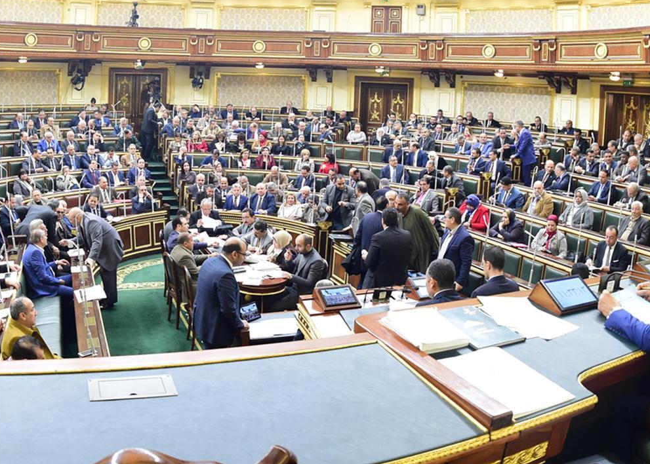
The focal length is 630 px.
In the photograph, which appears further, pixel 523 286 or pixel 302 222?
pixel 302 222

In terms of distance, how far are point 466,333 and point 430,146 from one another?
12130 millimetres

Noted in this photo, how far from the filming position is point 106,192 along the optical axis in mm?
9954

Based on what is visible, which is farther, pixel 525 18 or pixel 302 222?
pixel 525 18

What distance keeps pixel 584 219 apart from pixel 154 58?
14.3 meters

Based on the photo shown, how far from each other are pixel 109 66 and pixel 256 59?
5.25 meters

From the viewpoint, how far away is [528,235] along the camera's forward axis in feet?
27.4

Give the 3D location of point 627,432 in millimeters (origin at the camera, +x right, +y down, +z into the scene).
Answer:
(1364, 901, 3043)

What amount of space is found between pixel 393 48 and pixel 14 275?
1477 cm

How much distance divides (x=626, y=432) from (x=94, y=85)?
2030cm

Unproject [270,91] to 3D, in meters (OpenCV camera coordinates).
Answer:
(-1.89, -4.85, 21.17)

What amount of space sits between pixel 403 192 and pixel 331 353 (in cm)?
723

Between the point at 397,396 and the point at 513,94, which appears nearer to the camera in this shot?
the point at 397,396

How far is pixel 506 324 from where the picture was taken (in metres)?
2.84

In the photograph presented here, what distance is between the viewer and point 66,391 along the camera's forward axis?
75.1 inches

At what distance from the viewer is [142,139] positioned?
54.7ft

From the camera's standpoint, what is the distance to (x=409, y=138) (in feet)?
48.6

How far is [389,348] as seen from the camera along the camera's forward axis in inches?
94.9

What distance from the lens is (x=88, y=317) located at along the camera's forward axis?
5.49 meters

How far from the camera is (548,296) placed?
312 centimetres

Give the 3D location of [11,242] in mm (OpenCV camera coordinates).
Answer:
(-4232, 131, 8253)

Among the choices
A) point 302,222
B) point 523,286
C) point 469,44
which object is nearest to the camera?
point 523,286

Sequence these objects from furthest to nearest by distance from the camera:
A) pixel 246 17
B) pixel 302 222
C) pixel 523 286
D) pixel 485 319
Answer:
pixel 246 17 > pixel 302 222 > pixel 523 286 > pixel 485 319
